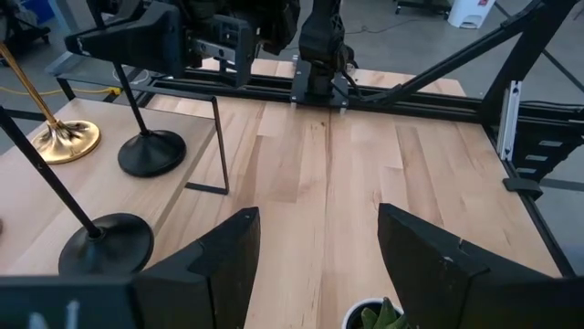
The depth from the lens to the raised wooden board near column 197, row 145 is 33.4 cm.
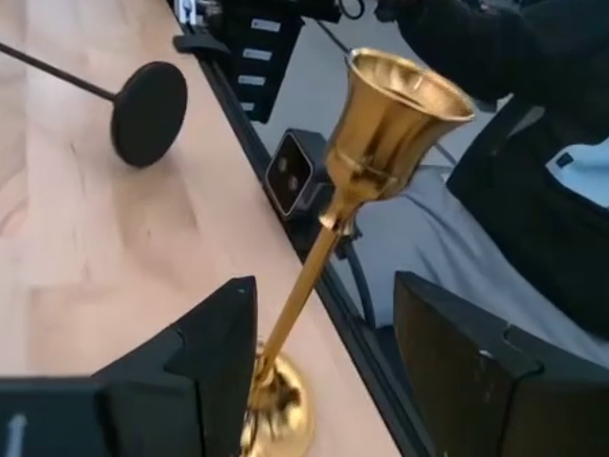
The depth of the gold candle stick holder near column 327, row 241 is 13.1 cm.
